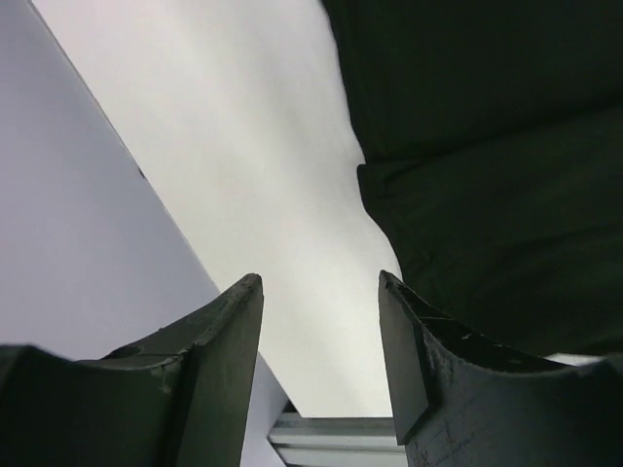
(1) Pixel column 91, row 358 closer than the black cloth at column 488, row 175? Yes or no?
Solution: no
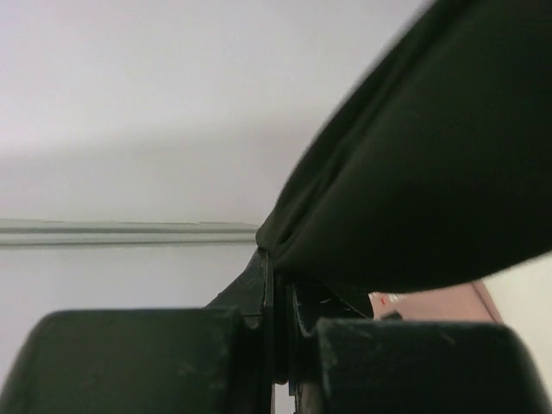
(2) Pixel column 7, row 106 closer than pixel column 488, row 305? Yes or no?
Solution: yes
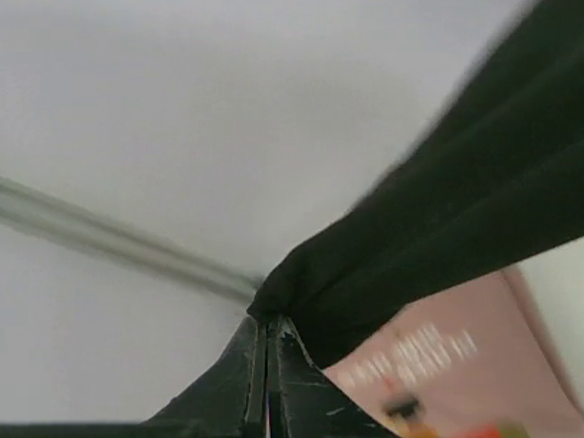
(3) Pixel column 328, row 69 closer than pixel column 163, row 218? Yes or no?
Solution: yes
